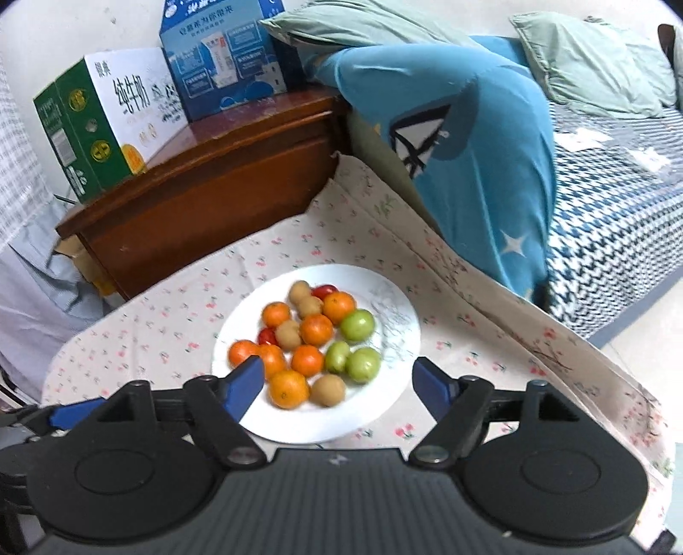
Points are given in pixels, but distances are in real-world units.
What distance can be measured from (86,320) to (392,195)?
0.72 m

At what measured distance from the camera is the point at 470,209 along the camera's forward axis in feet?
0.69

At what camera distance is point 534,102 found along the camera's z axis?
0.14 m

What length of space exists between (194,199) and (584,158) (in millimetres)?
602

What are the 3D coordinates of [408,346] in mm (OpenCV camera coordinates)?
(62, 52, 273)

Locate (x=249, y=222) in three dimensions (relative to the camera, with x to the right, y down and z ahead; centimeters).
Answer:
(-13.9, -10.2, 48.0)

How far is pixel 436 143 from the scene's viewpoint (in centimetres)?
21.4

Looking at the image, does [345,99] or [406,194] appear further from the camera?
[345,99]

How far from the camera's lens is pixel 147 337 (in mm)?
369

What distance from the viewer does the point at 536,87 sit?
0.480ft

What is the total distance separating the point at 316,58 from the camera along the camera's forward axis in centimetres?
48.2

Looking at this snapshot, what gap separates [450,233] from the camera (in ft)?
0.80

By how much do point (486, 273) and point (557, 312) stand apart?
10.0cm

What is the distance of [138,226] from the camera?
420mm

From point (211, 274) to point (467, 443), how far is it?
0.43 metres

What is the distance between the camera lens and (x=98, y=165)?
12.97 inches

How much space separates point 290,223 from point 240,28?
398mm

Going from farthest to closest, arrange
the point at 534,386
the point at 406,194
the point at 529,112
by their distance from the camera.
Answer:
the point at 406,194 → the point at 529,112 → the point at 534,386

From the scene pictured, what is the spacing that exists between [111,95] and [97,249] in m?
0.25

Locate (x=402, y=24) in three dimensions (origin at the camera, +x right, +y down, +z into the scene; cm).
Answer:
(10.9, -44.0, 39.1)

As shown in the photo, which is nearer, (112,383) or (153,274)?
(112,383)

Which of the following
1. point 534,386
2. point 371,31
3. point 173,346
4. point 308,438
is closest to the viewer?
point 534,386

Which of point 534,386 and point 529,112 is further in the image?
point 529,112
